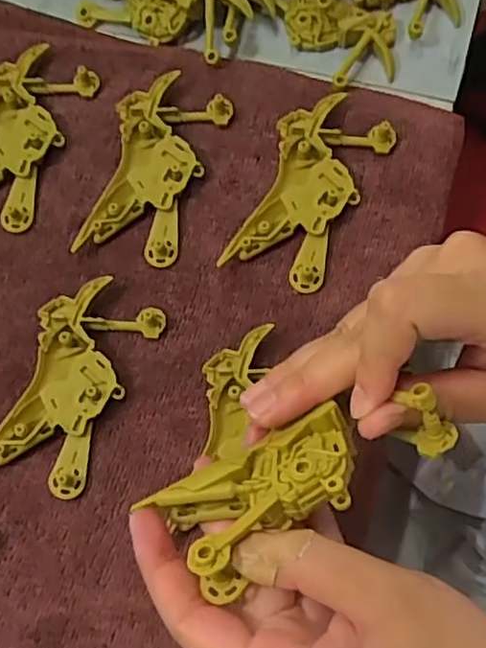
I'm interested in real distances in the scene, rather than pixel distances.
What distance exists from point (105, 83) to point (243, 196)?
0.100 m

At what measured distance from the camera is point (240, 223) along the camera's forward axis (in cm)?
33.9

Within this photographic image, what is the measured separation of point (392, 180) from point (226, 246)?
90 millimetres

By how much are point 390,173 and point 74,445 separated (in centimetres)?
20.4

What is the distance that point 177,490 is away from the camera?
0.224m

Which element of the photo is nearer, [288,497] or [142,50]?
[288,497]

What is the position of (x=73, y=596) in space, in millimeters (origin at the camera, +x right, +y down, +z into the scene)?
(-74, 119, 281)

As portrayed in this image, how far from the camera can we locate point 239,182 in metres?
0.346

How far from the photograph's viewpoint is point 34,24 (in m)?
0.383

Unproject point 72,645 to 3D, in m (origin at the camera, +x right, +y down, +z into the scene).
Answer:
(-0.073, 0.138, 0.274)

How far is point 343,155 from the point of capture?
0.349m

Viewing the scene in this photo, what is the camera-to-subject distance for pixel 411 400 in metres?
0.210

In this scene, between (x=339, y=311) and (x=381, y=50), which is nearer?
(x=339, y=311)

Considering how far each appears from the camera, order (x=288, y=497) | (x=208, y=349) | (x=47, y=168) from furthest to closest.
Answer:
1. (x=47, y=168)
2. (x=208, y=349)
3. (x=288, y=497)

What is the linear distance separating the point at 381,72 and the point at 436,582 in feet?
0.907

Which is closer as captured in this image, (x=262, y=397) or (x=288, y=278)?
(x=262, y=397)

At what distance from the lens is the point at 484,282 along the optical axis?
0.206 meters

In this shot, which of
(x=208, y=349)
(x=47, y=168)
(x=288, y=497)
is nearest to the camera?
(x=288, y=497)

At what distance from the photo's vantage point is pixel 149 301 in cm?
32.7

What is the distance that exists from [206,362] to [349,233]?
0.098m

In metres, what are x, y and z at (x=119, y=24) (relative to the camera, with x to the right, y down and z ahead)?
(-0.069, -0.165, 0.385)

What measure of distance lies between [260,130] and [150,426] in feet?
0.537

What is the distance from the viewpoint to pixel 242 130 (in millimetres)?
357
